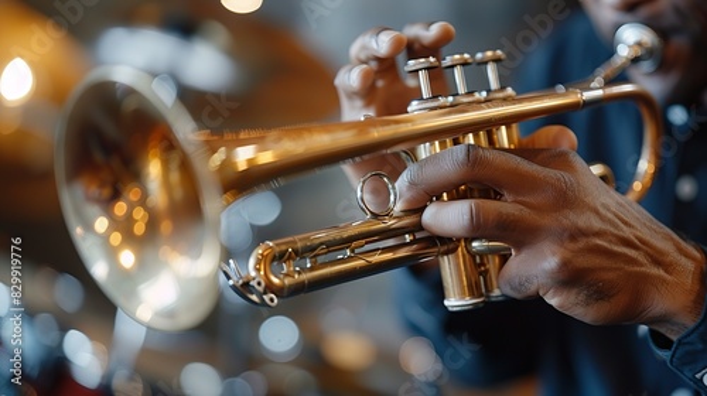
How far is it from the brass trumpet bell @ x=140, y=197 over to the trumpet valve button @ x=423, y=72? Tell me briefly.

Approximately 6.0 inches.

What's the minimum gripper opening that fits around the trumpet valve button @ x=423, y=72? Tell me briefly.

Probably around 0.6 inches.

I'd like the real length of the brass trumpet bell, please. Tell me briefly.

About 5.0 inches.

Checking: how far is the trumpet valve button @ x=423, y=72 from my camera right now? Tell me briefly.

23.9 inches.

